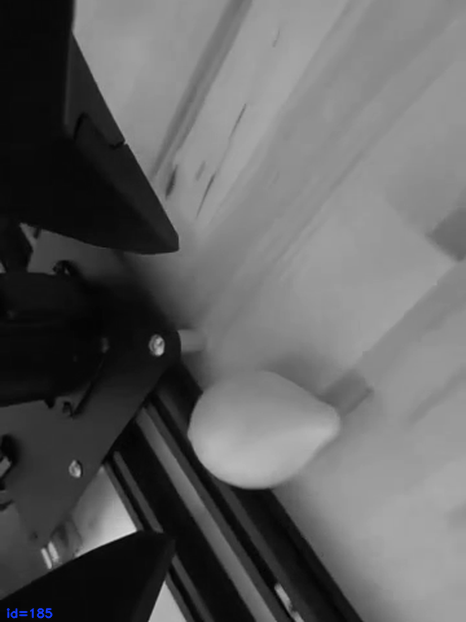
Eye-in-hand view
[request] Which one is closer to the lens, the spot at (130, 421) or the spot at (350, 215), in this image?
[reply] the spot at (350, 215)
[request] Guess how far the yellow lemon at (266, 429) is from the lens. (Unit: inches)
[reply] 5.7 in
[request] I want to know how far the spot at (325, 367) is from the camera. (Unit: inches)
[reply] 6.5 in
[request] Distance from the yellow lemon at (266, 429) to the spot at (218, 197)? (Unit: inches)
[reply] 4.3 in
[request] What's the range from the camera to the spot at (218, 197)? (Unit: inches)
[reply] 7.8 in
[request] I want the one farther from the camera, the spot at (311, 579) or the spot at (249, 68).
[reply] the spot at (249, 68)
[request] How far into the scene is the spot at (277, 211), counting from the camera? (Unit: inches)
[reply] 7.0 in
